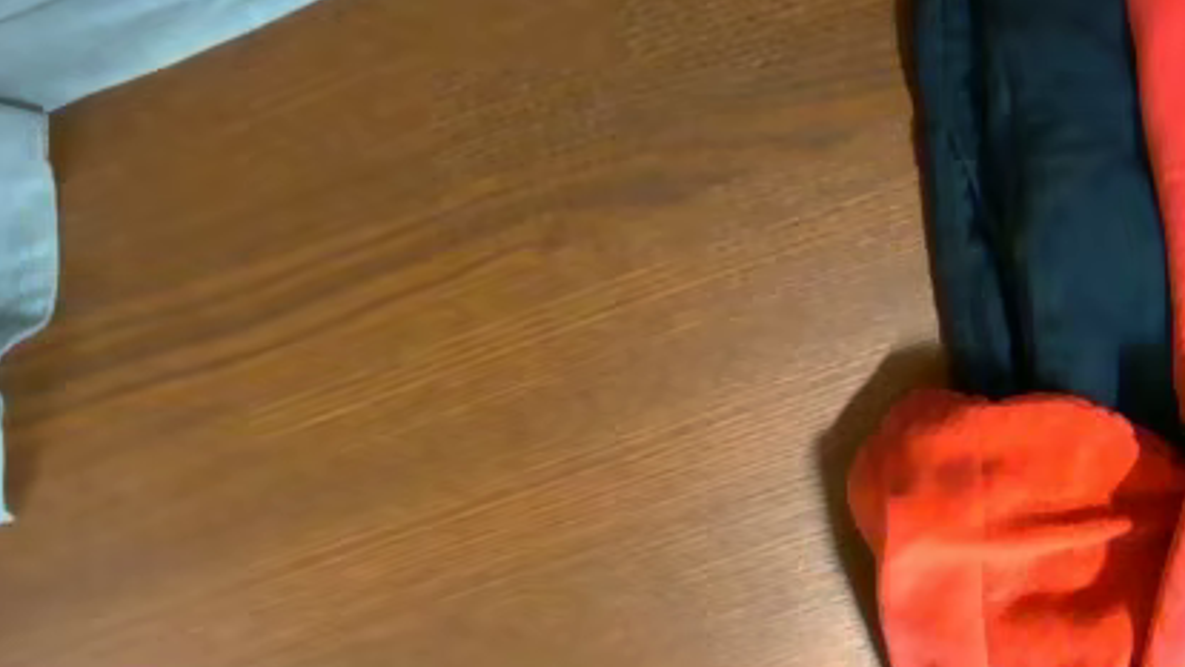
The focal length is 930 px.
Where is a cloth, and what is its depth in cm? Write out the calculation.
Pixel: (1046, 224)
Edges: (927, 187), (1145, 153)
Size in pixels = √((1145 − 927)² + (187 − 153)²) = 221 px
Real size ≈ 6.6 cm
Depth = focal length × real size / size in pixels = 930 × 6.6 / 221 = 27.8 cm
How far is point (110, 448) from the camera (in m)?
0.304
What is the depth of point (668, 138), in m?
0.297
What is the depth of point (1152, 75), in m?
0.283
